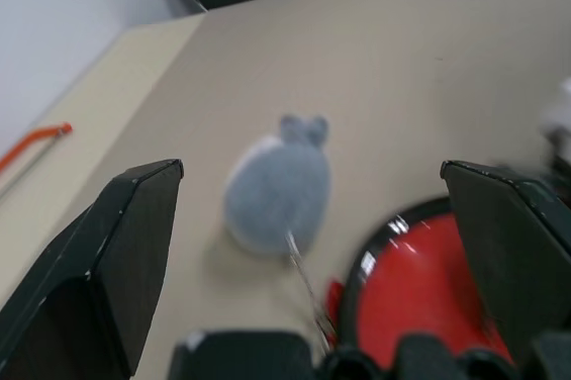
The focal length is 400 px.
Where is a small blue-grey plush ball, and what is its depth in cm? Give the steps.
Location: (277, 193)
Edge pixels: (277, 134), (277, 254)
Apparent size = 254 - 134 = 120 px
Physical size ≈ 7.9 cm
Depth = focal length × physical size / apparent size = 400 × 7.9 / 120 = 26.3 cm
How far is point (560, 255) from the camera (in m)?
0.06
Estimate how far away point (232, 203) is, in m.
0.26
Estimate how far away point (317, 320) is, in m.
0.24
